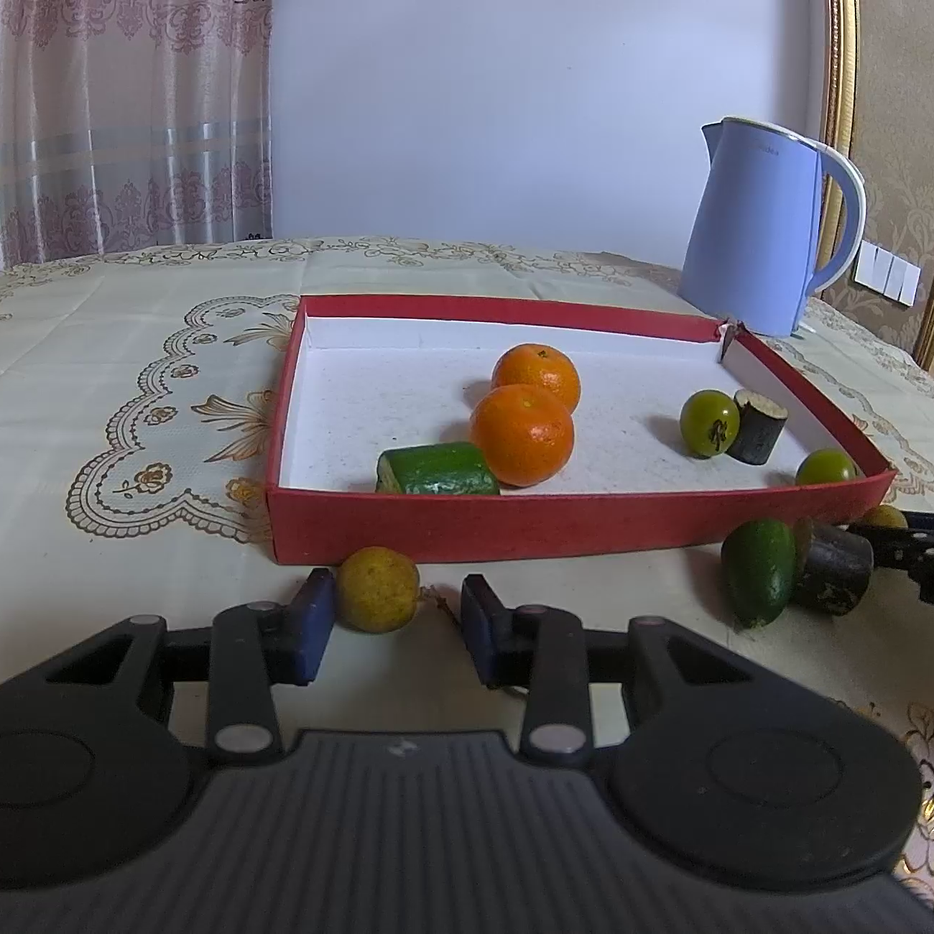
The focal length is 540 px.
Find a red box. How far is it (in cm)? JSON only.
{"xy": [366, 338], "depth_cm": 32.2}
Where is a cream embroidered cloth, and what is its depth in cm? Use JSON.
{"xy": [55, 436], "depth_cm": 23.3}
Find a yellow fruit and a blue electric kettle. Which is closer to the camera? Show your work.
Yellow fruit: pixel (378, 582), depth ≈ 15.0 cm
Blue electric kettle: pixel (749, 261), depth ≈ 44.5 cm
Comparison: 15.0 < 44.5
Answer: yellow fruit
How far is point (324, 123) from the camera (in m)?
1.07
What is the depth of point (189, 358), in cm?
31.2
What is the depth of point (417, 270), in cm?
49.4
